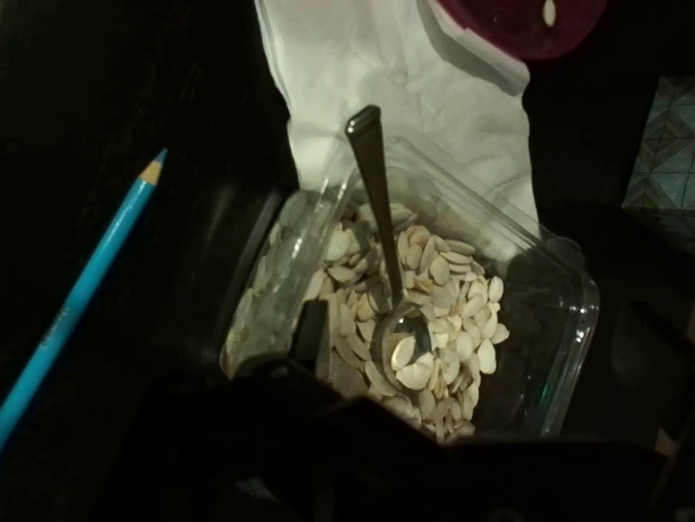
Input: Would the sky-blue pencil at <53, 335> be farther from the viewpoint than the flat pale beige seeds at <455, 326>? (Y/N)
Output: N
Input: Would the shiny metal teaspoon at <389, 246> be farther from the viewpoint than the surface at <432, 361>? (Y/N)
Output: N
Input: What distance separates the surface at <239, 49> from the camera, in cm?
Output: About 22.3 centimeters from the camera.
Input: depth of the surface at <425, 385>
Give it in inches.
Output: 10.5 inches, roughly.
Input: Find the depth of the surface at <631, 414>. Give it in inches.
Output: About 18.7 inches.
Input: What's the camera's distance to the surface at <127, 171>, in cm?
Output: Estimated at 20.5 centimeters.
